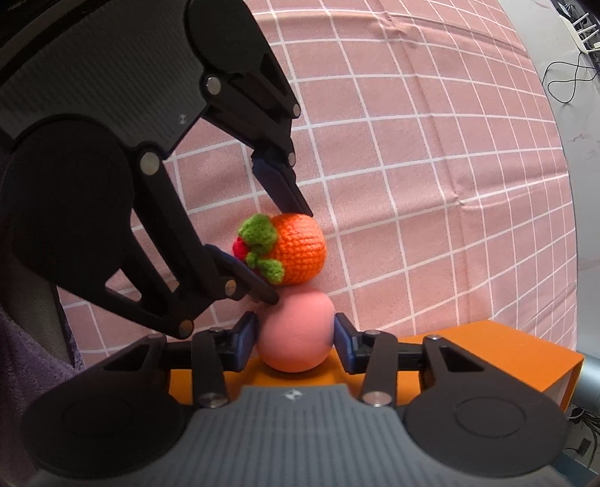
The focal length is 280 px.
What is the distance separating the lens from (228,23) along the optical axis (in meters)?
0.079

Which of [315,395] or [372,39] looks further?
[372,39]

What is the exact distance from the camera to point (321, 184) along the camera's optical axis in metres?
0.186

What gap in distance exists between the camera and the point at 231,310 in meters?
0.181

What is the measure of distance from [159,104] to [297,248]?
9.8 cm

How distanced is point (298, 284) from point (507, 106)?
299 mm

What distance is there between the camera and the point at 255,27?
0.092 metres

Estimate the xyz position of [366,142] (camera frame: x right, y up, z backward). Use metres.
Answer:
(0.050, 0.080, -0.189)

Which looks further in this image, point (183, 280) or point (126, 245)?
point (183, 280)

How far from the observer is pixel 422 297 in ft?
0.666

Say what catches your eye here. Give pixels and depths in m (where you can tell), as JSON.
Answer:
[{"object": "pink ball", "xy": [296, 333], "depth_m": 0.145}, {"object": "box", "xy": [487, 356]}, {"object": "crocheted fruit", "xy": [296, 249], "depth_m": 0.147}]

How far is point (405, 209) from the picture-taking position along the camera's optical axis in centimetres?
19.7

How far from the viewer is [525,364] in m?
0.122

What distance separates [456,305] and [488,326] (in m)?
0.039

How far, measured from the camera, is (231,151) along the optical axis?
17.5 centimetres

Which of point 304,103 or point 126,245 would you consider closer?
point 126,245

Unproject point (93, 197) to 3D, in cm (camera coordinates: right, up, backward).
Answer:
(-5.5, 1.5, -6.1)

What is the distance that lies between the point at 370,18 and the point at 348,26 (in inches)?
1.11
